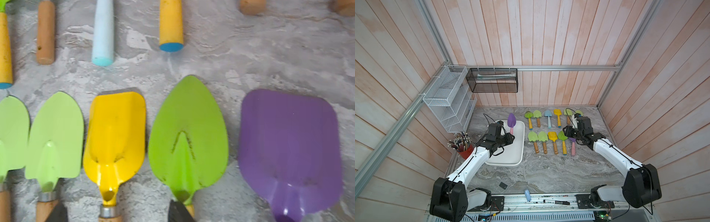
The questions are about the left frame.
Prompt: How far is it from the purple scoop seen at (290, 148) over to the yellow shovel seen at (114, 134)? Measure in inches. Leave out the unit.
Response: 6

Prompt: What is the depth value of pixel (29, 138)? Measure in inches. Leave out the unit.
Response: 11

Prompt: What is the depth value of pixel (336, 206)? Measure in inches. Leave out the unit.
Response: 9

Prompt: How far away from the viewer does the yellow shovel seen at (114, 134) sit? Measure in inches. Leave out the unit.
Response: 10

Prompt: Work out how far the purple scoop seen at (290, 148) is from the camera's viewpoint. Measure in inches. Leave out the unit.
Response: 9

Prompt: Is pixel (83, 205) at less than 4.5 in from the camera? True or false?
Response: false

